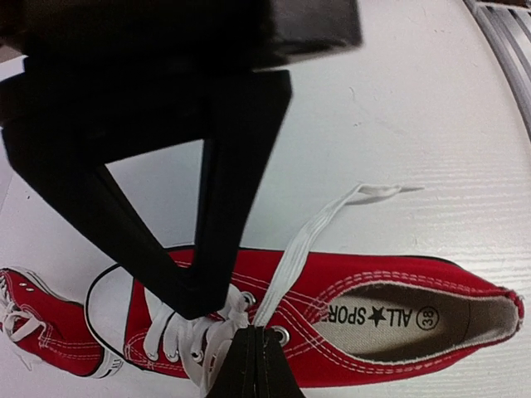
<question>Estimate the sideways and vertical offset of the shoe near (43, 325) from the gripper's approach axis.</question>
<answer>5.8 inches left and 2.2 inches down</answer>
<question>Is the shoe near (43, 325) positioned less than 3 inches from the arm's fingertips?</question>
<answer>nope</answer>
